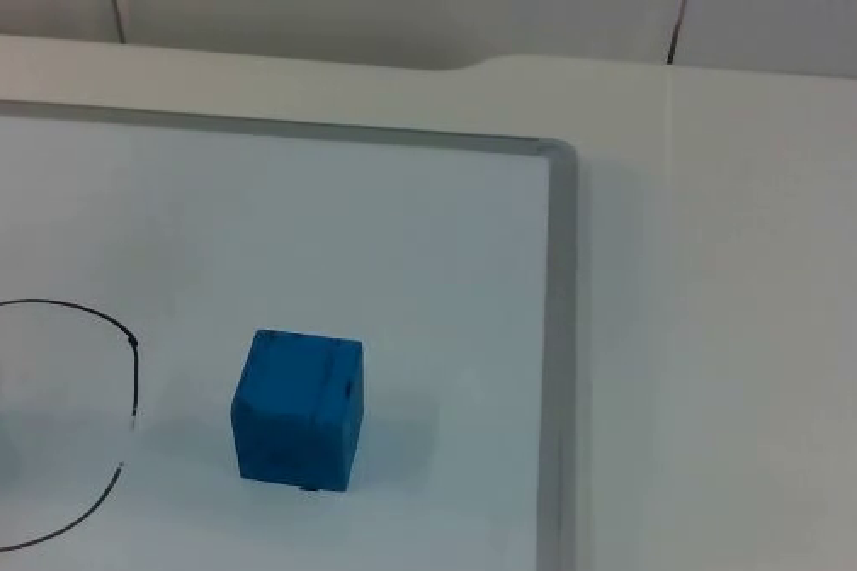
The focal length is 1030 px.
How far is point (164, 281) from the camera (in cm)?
55.9
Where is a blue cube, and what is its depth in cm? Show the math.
Position in the image: (298, 405)
Edges: (288, 483), (306, 335)
Size in the image = √((306 - 288)² + (483 - 335)²) = 149 px
True size ≈ 6.7 cm
Distance = focal length × true size / size in the image = 1030 × 6.7 / 149 = 46.3 cm
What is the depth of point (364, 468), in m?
0.47
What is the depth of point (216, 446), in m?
0.48
